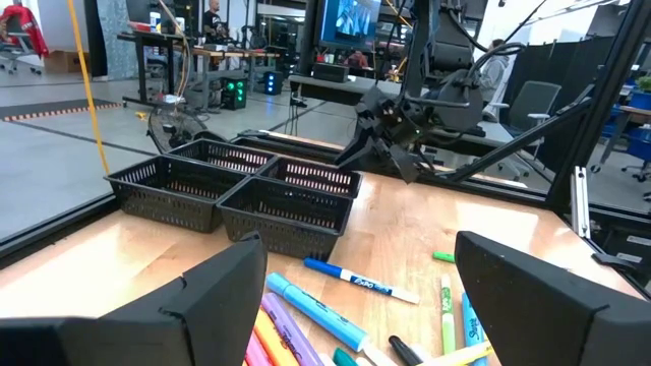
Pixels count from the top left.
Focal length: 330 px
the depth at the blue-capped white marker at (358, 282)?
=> 372 millimetres
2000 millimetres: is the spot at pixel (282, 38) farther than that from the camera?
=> yes
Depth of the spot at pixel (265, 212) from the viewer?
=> 494 millimetres
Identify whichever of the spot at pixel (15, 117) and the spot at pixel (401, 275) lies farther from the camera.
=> the spot at pixel (15, 117)
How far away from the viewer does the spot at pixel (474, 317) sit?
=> 335 millimetres
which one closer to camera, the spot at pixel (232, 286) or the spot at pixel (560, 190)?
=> the spot at pixel (232, 286)
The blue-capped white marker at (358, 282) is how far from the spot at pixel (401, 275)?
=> 65 millimetres
